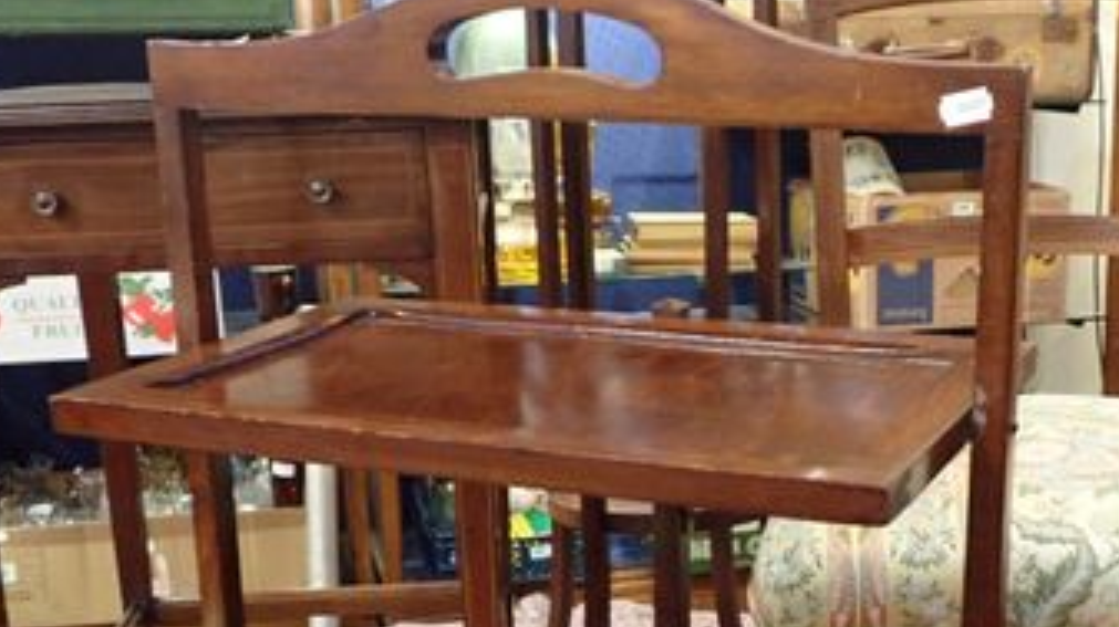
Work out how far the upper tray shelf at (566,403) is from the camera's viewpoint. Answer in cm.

147.1 centimetres

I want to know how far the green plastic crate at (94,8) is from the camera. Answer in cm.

289.0 centimetres

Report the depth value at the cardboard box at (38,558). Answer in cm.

307.1 centimetres

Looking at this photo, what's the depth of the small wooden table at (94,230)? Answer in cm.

176.6 centimetres

